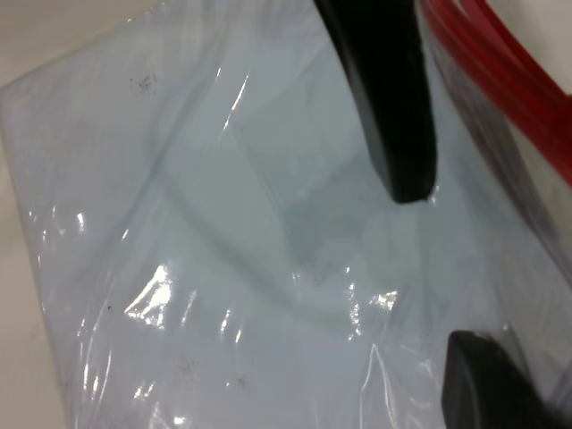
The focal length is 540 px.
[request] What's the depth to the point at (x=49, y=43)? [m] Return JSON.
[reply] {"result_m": 0.332}
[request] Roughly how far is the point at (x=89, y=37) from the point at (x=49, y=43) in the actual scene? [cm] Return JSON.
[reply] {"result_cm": 2.7}
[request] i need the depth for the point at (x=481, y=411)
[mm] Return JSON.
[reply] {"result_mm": 94}
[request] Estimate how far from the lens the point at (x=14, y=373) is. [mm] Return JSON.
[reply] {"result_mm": 236}
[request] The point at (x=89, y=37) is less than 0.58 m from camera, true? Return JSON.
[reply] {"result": true}
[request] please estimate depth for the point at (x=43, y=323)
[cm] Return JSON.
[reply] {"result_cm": 24.4}
